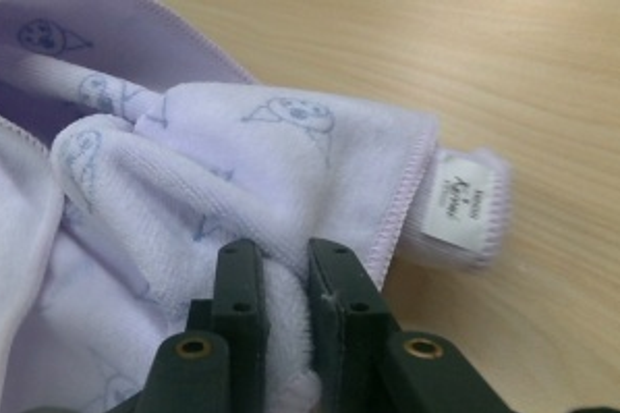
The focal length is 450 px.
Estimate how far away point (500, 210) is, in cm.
13.9
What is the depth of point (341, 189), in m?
0.13
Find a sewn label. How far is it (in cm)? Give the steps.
Location: (457, 218)
Edge pixels: (432, 196), (488, 208)
Apparent size = sqrt((488 - 432)**2 + (208 - 196)**2) = 57 px
Real size ~ 1.7 cm
Depth = focal length * real size / apparent size = 450 * 1.7 / 57 = 13.4 cm
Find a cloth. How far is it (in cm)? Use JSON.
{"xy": [121, 160], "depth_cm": 12.3}
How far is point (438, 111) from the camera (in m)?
0.24
